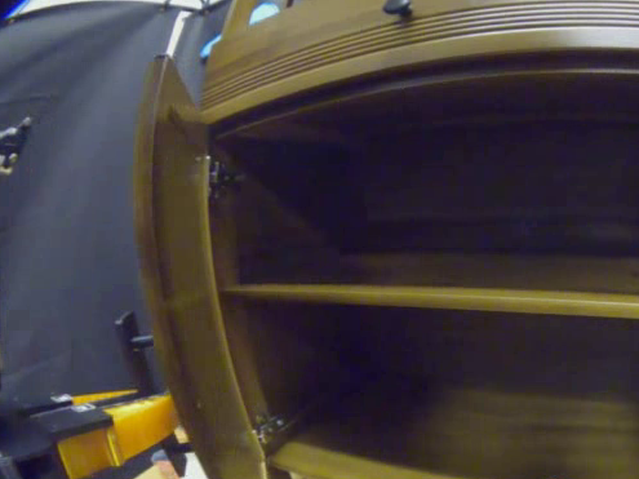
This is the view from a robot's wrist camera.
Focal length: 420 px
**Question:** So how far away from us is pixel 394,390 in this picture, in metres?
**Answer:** 0.706 m

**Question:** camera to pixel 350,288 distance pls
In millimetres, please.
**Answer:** 406 mm

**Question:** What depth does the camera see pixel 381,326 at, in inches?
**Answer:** 29.7 in

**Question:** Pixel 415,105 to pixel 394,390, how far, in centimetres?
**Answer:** 55.9 cm

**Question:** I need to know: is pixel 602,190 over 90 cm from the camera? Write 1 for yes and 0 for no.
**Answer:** 0

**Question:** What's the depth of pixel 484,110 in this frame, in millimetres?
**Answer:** 464 mm

